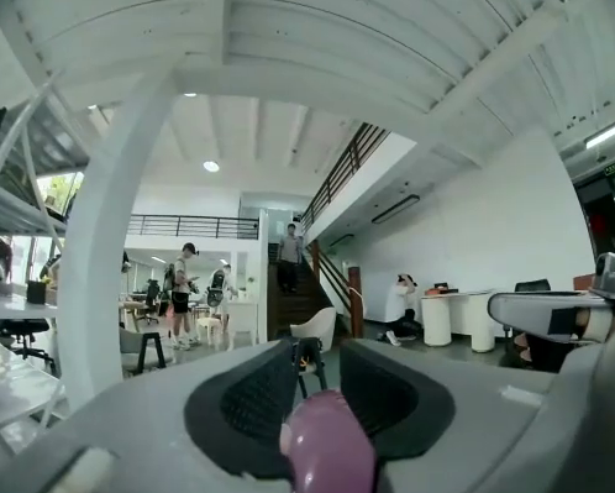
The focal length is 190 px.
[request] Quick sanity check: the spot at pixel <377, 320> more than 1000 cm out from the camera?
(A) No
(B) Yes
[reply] (A) No
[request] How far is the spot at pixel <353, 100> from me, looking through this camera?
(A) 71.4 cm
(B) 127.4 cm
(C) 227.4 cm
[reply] (B) 127.4 cm
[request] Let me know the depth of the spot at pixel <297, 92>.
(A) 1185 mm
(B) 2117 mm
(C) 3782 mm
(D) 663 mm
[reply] (A) 1185 mm
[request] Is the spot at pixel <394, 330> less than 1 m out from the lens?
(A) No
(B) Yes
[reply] (A) No
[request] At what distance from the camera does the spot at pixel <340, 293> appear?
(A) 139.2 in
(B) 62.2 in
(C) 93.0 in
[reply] (A) 139.2 in
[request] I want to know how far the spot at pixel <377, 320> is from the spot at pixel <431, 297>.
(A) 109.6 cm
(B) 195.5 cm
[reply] (B) 195.5 cm
